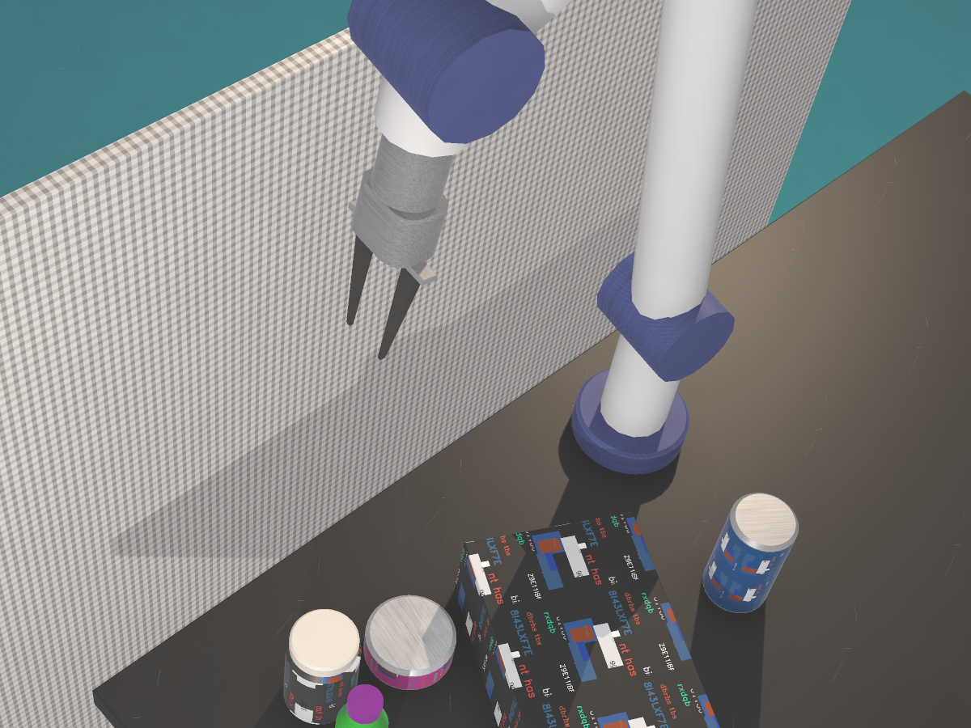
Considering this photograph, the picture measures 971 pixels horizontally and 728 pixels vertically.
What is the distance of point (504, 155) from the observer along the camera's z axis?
1.791 m

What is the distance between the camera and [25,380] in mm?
1428

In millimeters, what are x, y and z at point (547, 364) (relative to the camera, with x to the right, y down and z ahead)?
(88, 1, 2280)

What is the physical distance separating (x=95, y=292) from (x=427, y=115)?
0.510m

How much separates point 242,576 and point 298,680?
0.641m

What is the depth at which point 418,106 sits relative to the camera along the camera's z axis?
1.030 meters

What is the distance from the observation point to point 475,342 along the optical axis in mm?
2057

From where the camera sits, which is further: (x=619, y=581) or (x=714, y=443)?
(x=714, y=443)

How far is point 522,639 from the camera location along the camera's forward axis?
1430 millimetres

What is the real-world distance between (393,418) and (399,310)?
2.700ft

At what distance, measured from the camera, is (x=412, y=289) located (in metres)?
1.193

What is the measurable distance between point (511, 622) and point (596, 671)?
0.088 meters

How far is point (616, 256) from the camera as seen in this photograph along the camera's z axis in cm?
220.3

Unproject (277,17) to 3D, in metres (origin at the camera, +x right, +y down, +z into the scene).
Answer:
(-0.392, -0.655, 3.016)

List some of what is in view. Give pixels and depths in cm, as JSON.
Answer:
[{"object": "can", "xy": [409, 642], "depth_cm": 147.0}]

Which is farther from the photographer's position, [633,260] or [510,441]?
[510,441]

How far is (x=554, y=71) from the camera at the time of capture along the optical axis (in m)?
1.748

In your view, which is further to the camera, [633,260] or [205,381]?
[205,381]
